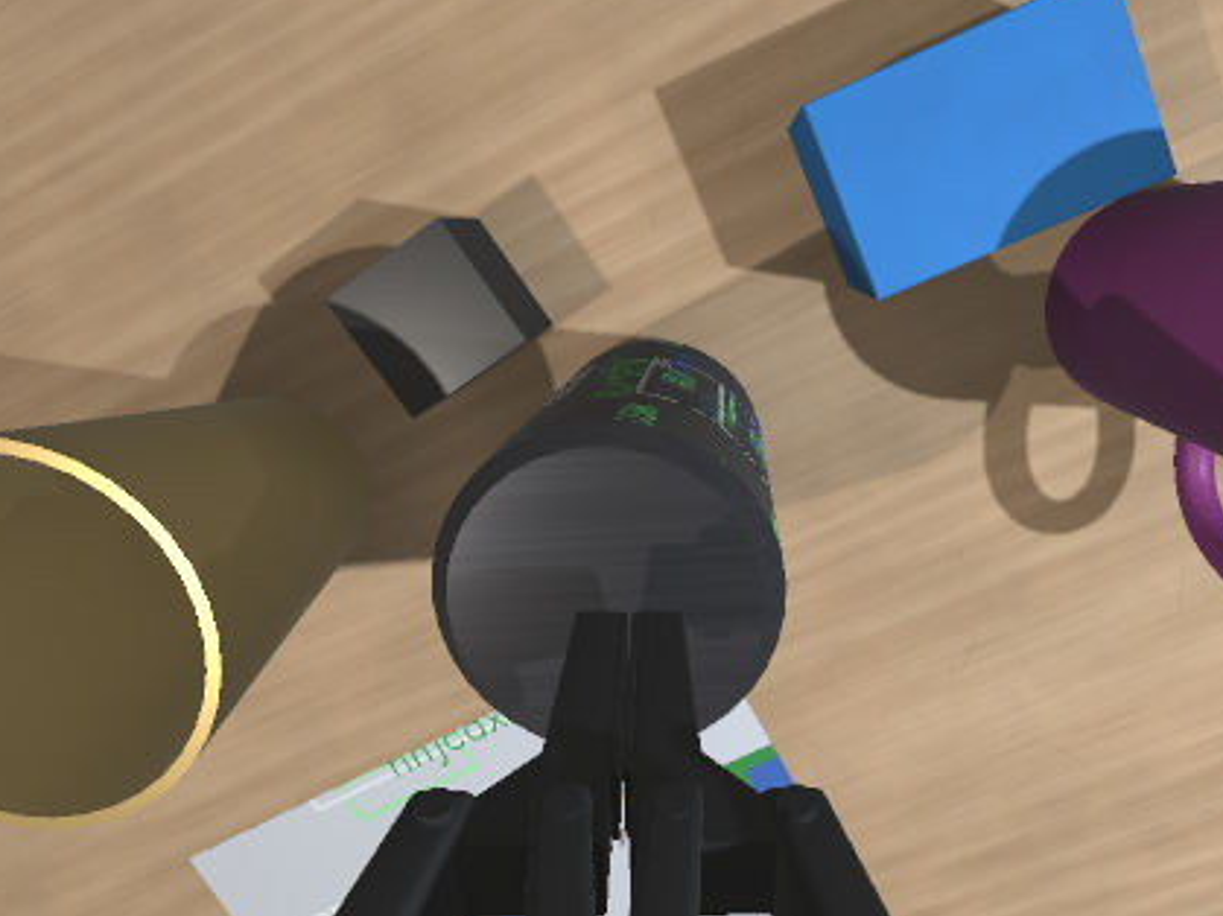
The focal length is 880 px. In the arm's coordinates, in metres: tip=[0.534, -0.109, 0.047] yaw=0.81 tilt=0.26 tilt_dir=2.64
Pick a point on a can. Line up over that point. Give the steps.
Can: at (617, 532)
Going straight down, the gripper lands at: (638, 605)
Gap right in the image ~ -0.003 m
Gap up in the image ~ 0.014 m
Image right, in the arm's axes = (cos(yaw), sin(yaw)) = (cos(0.81), sin(0.81)) = (0.689, 0.724)
Image up, in the arm's axes = (-sin(yaw), cos(yaw)) = (-0.724, 0.689)
Move = gap right * image right + gap up * image up = -0.003 * (0.689, 0.724) + 0.014 * (-0.724, 0.689) = (-0.012, 0.007) m
New position = tip + move = (0.534, -0.109) + (-0.012, 0.007) = (0.522, -0.102) m
Length of the move = sqrt((-0.012)**2 + 0.007**2) = 0.014 m
Lined up before the move (within 0.02 m)? 0.014 < 0.02, so yes
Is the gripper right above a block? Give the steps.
Block: at (985, 138)
Going straight down, the gripper lands at: (638, 605)
Gap right in the image ~ 0.075 m
Gap up in the image ~ 0.087 m
Image right, in the arm's axes = (cos(yaw), sin(yaw)) = (cos(0.81), sin(0.81)) = (0.689, 0.724)
Image up, in the arm's axes = (-sin(yaw), cos(yaw)) = (-0.724, 0.689)
Move = gap right * image right + gap up * image up = 0.075 * (0.689, 0.724) + 0.087 * (-0.724, 0.689) = (-0.011, 0.114) m
New position = tip + move = (0.534, -0.109) + (-0.011, 0.114) = (0.523, 0.005) m
Length of the move = sqrt((-0.011)**2 + 0.114**2) = 0.115 m
Lined up (within 0.02 m)? 0.115 >= 0.02, so no
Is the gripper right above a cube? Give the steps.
Cube: at (439, 310)
Going straight down, the gripper lands at: (638, 605)
Gap right in the image ~ -0.060 m
Gap up in the image ~ 0.045 m
Image right, in the arm's axes = (cos(yaw), sin(yaw)) = (cos(0.81), sin(0.81)) = (0.689, 0.724)
Image up, in the arm's axes = (-sin(yaw), cos(yaw)) = (-0.724, 0.689)
Move = gap right * image right + gap up * image up = -0.060 * (0.689, 0.724) + 0.045 * (-0.724, 0.689) = (-0.074, -0.012) m
New position = tip + move = (0.534, -0.109) + (-0.074, -0.012) = (0.460, -0.121) m
Length of the move = sqrt((-0.074)**2 + (-0.012)**2) = 0.075 m
Lined up (within 0.02 m)? 0.075 >= 0.02, so no
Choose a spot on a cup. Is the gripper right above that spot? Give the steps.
Cup: at (68, 605)
Going straight down, the gripper lands at: (638, 605)
Gap right in the image ~ -0.159 m
Gap up in the image ~ -0.033 m
Image right, in the arm's axes = (cos(yaw), sin(yaw)) = (cos(0.81), sin(0.81)) = (0.689, 0.724)
Image up, in the arm's axes = (-sin(yaw), cos(yaw)) = (-0.724, 0.689)
Move = gap right * image right + gap up * image up = -0.159 * (0.689, 0.724) + (-0.033) * (-0.724, 0.689) = (-0.086, -0.138) m
New position = tip + move = (0.534, -0.109) + (-0.086, -0.138) = (0.448, -0.247) m
Length of the move = sqrt((-0.086)**2 + (-0.138)**2) = 0.163 m
Lined up (within 0.02 m)? 0.163 >= 0.02, so no
